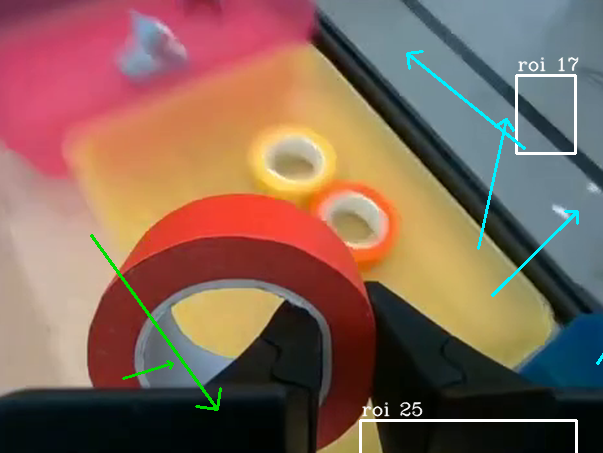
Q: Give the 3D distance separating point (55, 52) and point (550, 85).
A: about 175.8 centimetres
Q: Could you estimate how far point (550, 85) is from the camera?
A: about 161.7 centimetres
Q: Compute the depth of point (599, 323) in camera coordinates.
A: about 23.6 centimetres
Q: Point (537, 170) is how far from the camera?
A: about 141.6 centimetres
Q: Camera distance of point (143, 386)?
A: about 9.1 centimetres
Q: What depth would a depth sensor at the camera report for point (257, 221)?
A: about 8.7 centimetres
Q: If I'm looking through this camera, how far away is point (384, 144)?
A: about 34.5 centimetres
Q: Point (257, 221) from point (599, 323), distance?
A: about 23.9 centimetres
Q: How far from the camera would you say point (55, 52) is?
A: about 37.3 centimetres
